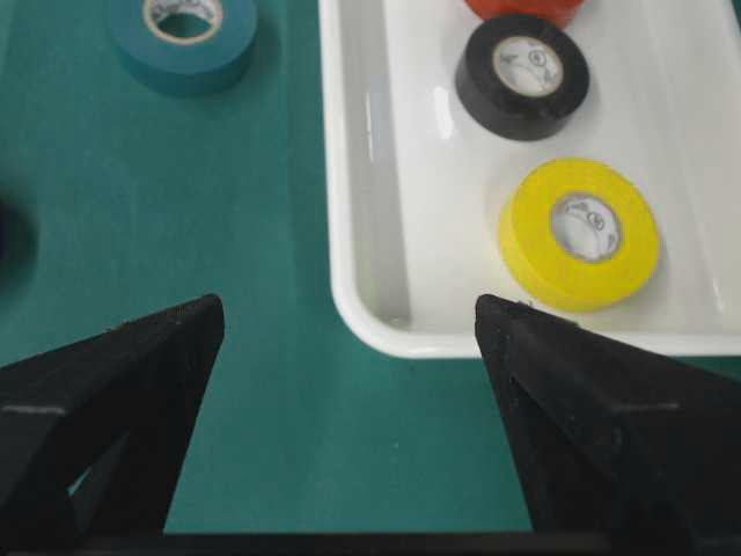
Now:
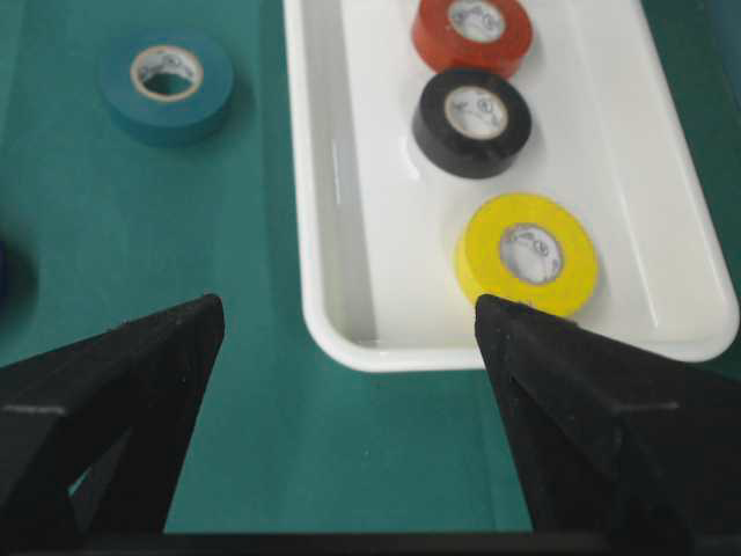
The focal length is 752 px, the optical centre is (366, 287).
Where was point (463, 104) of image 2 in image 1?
[513, 57]
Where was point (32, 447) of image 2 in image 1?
on the gripper
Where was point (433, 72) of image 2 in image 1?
[480, 19]
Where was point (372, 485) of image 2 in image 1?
[401, 482]
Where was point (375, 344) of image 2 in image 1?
[409, 325]
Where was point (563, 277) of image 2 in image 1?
[620, 254]
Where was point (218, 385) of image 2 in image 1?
[234, 365]
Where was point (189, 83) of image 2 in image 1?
[207, 25]
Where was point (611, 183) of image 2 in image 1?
[675, 149]
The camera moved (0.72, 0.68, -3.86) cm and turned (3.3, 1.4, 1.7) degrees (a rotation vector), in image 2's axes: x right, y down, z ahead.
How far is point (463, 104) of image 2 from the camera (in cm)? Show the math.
Match in image 1: (513, 57)
Lens distortion: small
Corrected for the turn = (513, 57) rotated by (-3.3, -1.4, -1.7) degrees = (486, 101)
Disparity in x = 486 - 463 = 23 px
Pixels from centre = 486 - 366 = 120 px
Depth = (focal length * move right - pixels from centre * move ahead) / disparity = (752 * 0.72 - 120 * (-3.86)) / 23 = (541.44 - (-463.2)) / 23 = 1004.64 / 23 = 43.7 cm
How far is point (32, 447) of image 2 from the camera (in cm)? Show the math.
Match in image 1: it moves with the camera, so can't triangulate
Depth by eye: about 8.2 cm
